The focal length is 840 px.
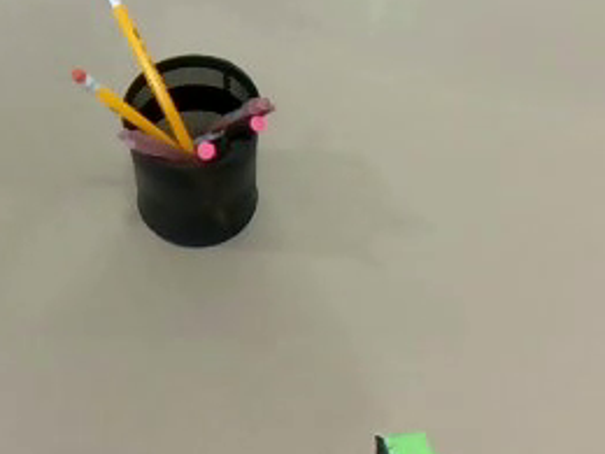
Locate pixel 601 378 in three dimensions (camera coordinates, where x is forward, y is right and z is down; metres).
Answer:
(0.539, 0.203, 0.098)

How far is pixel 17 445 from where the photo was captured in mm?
483

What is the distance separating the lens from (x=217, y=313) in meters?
0.54

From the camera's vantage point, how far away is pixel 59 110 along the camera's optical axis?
0.60m

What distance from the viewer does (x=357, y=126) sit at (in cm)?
61.6

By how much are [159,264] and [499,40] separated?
1.090 ft

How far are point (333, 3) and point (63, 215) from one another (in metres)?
0.28

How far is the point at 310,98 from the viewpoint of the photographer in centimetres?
62.5

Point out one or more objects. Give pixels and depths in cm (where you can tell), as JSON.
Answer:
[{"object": "cup", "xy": [196, 164], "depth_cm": 47.6}, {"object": "pencils", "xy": [140, 73]}]

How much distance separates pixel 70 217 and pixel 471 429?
300 mm

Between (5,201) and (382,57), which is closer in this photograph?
(5,201)

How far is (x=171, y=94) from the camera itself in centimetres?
51.3

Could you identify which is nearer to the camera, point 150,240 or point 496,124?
point 150,240

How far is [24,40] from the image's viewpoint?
2.078ft

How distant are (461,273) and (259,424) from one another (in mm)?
171

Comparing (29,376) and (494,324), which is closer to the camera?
(29,376)

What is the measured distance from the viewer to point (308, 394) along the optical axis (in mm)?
518

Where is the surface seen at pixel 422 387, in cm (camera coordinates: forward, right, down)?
(52.6, 7.8, 10.0)
